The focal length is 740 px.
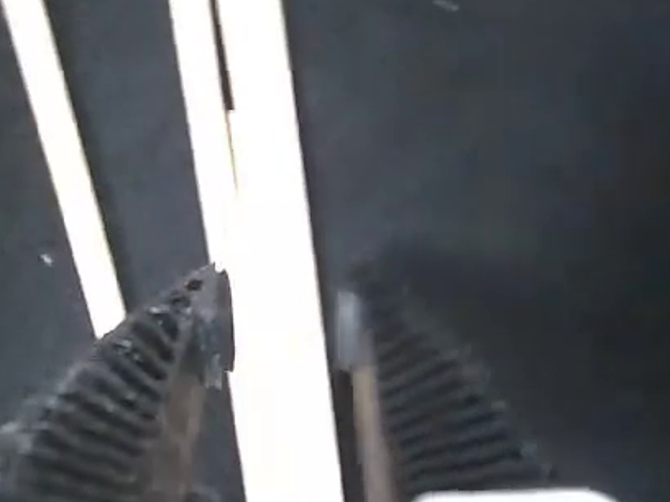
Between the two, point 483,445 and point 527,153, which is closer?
point 483,445

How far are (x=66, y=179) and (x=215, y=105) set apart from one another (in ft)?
0.097

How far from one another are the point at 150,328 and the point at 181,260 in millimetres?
27

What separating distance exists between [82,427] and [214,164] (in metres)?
0.055

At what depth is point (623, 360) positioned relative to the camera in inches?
6.08

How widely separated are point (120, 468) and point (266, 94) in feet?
0.222

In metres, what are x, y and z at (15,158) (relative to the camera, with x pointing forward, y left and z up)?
(0.126, 0.056, 0.016)

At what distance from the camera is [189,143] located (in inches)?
5.13

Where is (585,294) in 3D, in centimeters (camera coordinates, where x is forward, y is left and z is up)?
(14.9, -4.8, -0.8)

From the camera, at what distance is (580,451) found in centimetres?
16.0

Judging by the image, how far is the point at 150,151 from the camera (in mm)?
130

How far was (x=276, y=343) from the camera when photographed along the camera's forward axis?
138 mm

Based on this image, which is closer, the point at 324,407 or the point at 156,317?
the point at 156,317

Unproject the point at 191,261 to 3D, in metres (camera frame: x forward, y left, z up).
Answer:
(0.136, 0.026, -0.002)

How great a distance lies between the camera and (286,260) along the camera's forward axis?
13.6cm

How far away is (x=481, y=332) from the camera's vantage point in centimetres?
14.9

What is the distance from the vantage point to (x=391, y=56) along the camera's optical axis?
13.0 cm

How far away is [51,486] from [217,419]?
57mm

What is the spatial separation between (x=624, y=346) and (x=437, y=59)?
0.227ft

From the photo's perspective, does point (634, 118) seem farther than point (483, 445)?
Yes

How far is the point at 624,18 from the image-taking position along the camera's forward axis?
13.4 centimetres
